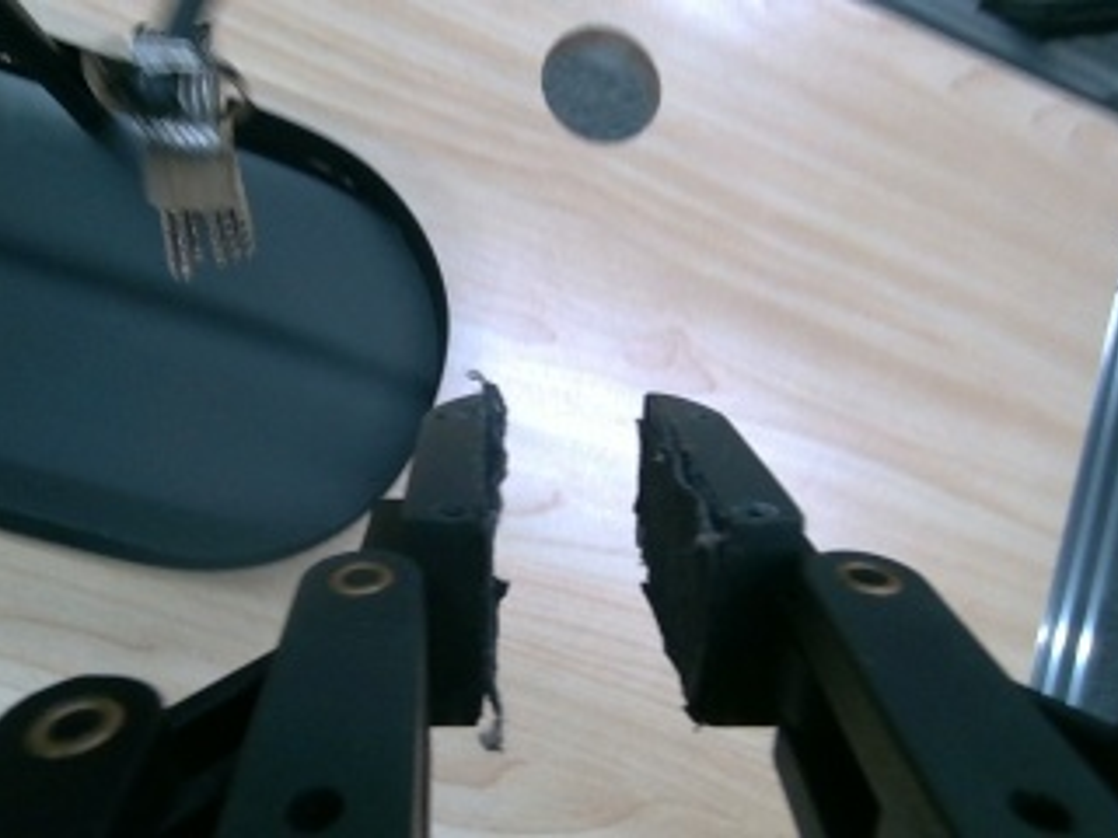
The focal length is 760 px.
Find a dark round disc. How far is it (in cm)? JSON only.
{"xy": [599, 85], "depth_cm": 30.6}
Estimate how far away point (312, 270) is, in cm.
27.9
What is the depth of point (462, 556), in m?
0.078
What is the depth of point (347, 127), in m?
0.287
